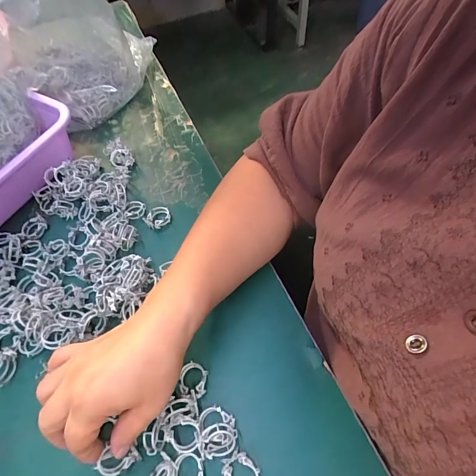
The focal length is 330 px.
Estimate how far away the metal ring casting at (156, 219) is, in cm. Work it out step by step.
Edges: (147, 225), (169, 210)
Actual span ≈ 3.2 cm
Span in pixels = √((169 - 147)² + (225 - 210)²) = 27 px
Depth = focal length · actual span / span in pixels = 330 · 3.2 / 27 = 39.1 cm
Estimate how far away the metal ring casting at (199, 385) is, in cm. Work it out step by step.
Edges: (194, 361), (194, 399)
Actual span ≈ 3.3 cm
Span in pixels = 399 - 361 = 38 px
Depth = focal length · actual span / span in pixels = 330 · 3.3 / 38 = 28.7 cm
